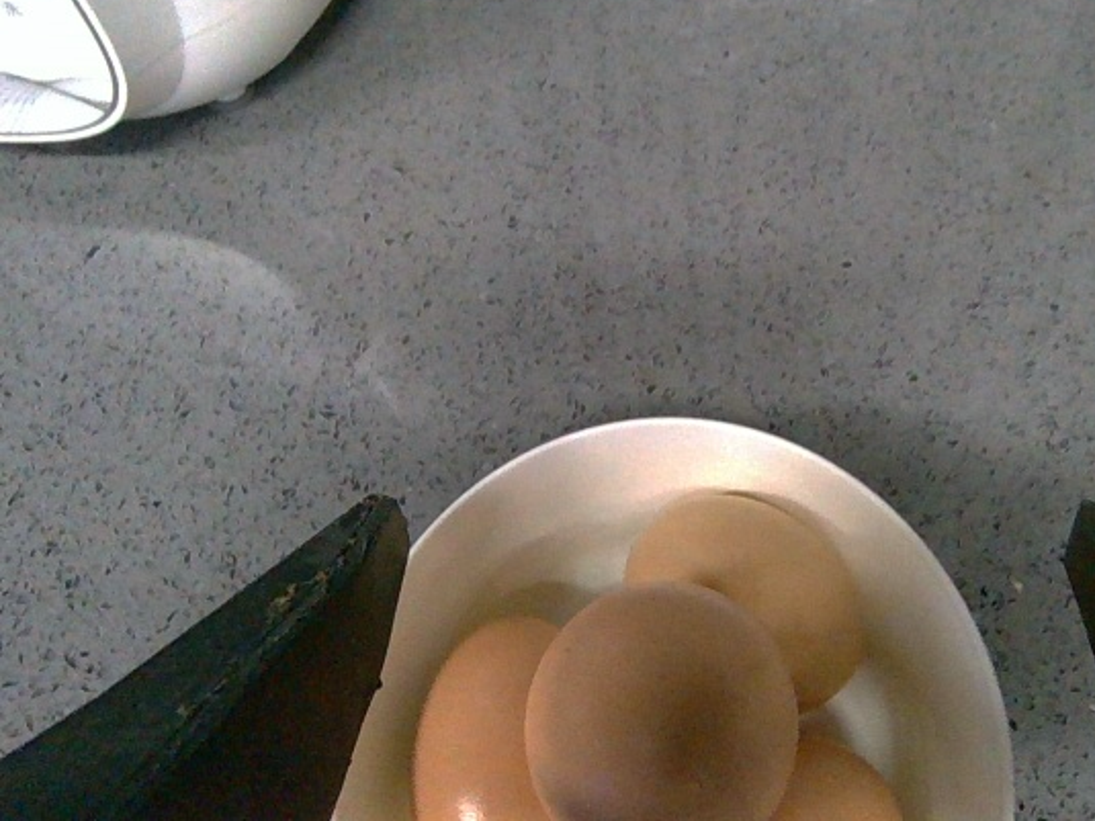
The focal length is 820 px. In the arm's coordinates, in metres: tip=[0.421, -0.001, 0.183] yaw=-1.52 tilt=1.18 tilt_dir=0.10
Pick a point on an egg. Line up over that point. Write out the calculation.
Egg: pixel (662, 699)
Where the gripper would land: (725, 595)
Offset right in the picture ≈ -0.009 m
Offset up in the picture ≈ -0.015 m
Picture right, in the arm's axes = (cos(yaw), sin(yaw)) = (cos(-1.52), sin(-1.52)) = (0.051, -0.999)
Picture up, in the arm's axes = (-sin(yaw), cos(yaw)) = (0.999, 0.051)
Move = offset right × picture right + offset up × picture up = -0.009 × (0.051, -0.999) + (-0.015) × (0.999, 0.051) = (-0.015, 0.008) m
Goal = tip + move = (0.421, -0.001) + (-0.015, 0.008) = (0.406, 0.007) m
Distance to move = √((-0.015)² + 0.008²) = 0.017 m
Already lined up (within 0.02 m)? 0.017 < 0.02, so yes
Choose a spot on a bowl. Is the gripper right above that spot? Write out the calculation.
Bowl: pixel (539, 535)
Where the gripper would land: (725, 595)
Offset right in the picture ≈ -0.041 m
Offset up in the picture ≈ 0.030 m
Picture right, in the arm's axes = (cos(yaw), sin(yaw)) = (cos(-1.52), sin(-1.52)) = (0.051, -0.999)
Picture up, in the arm's axes = (-sin(yaw), cos(yaw)) = (0.999, 0.051)
Move = offset right × picture right + offset up × picture up = -0.041 × (0.051, -0.999) + 0.030 × (0.999, 0.051) = (0.028, 0.042) m
Goal = tip + move = (0.421, -0.001) + (0.028, 0.042) = (0.449, 0.041) m
Distance to move = √(0.028² + 0.042²) = 0.050 m
Lined up (within 0.02 m)? 0.050 ≥ 0.02, so no
